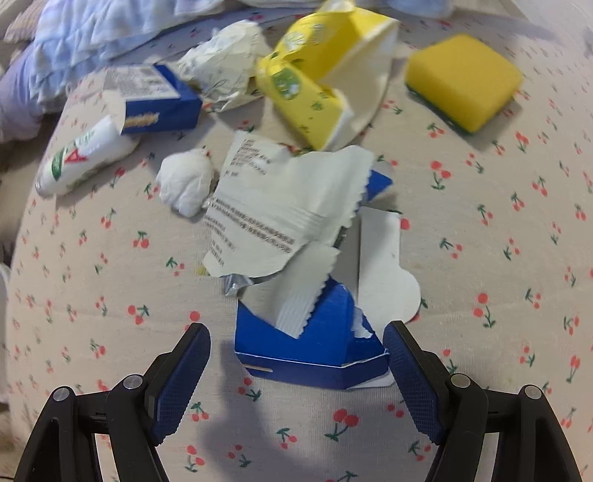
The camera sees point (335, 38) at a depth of 5.0 inches.
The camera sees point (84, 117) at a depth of 8.6 inches.
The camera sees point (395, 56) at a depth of 6.9 inches.
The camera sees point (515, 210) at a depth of 5.2 inches.
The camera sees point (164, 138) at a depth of 7.1 inches.
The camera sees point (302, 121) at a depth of 5.0 inches.
